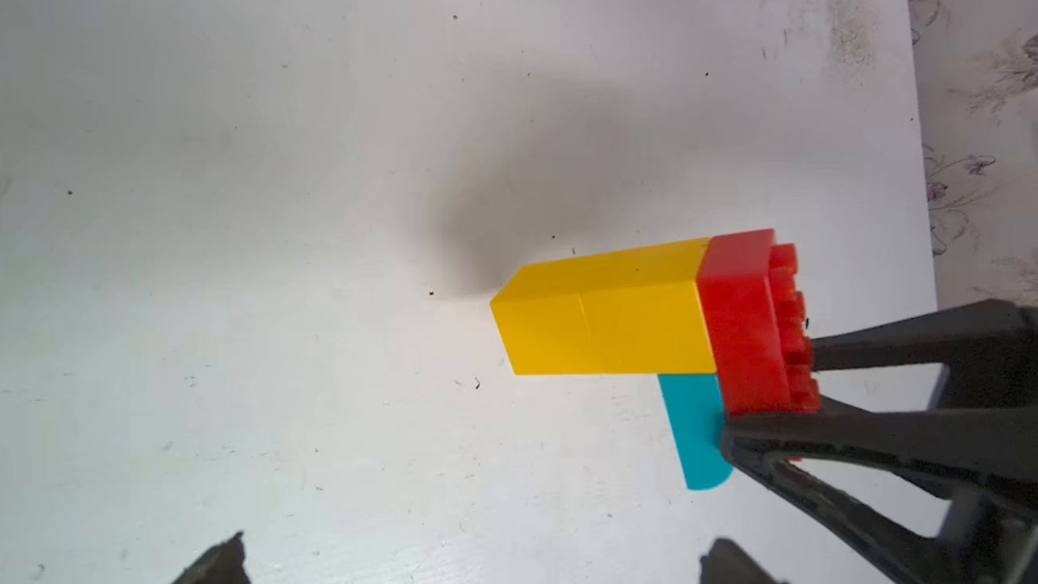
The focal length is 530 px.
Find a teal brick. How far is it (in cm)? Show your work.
Location: (695, 434)
Edges: (686, 375), (714, 488)
Size in the image = √((714 − 686)² + (488 − 375)²) = 116 px
Physical size ≈ 4.5 cm
Depth = focal length × physical size / size in the image = 530 × 4.5 / 116 = 20.6 cm
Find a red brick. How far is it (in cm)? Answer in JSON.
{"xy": [743, 308], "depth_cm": 16.2}
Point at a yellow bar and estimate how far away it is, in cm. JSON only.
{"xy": [604, 320], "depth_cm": 19.0}
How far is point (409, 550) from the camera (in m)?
0.230
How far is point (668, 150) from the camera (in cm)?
34.3
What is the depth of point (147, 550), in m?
0.181
